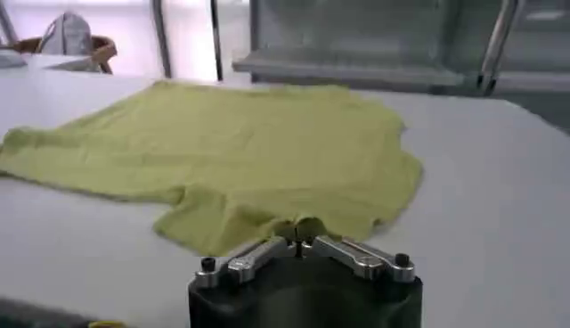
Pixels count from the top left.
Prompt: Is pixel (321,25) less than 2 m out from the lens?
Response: yes

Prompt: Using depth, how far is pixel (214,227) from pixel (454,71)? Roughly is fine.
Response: Around 1.2 m, point to point.

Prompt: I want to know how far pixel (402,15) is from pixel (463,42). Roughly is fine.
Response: It's about 0.3 m.

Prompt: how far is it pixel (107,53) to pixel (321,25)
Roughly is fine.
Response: I get 1.1 m.

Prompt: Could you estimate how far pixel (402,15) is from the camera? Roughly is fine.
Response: Depth: 1.3 m.

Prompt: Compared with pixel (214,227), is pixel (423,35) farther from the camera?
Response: yes

